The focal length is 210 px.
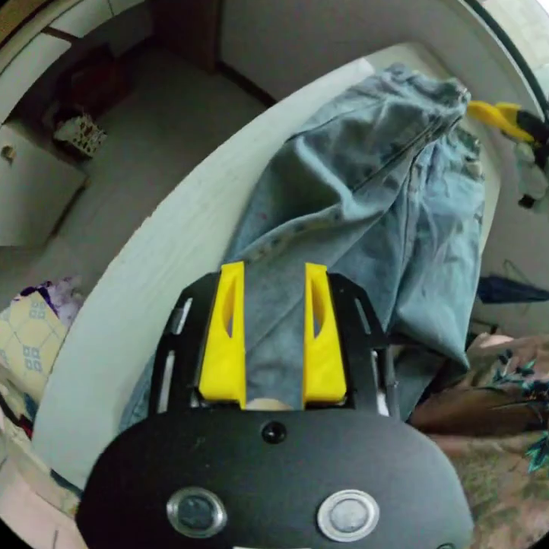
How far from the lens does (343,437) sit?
44 millimetres

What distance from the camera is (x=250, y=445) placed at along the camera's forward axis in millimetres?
44

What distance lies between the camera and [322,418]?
0.049 metres

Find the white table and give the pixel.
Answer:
[179, 236]

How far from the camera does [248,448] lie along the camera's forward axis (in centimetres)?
4.4

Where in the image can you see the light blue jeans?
(384, 198)

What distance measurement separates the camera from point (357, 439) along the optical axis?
4.3 cm
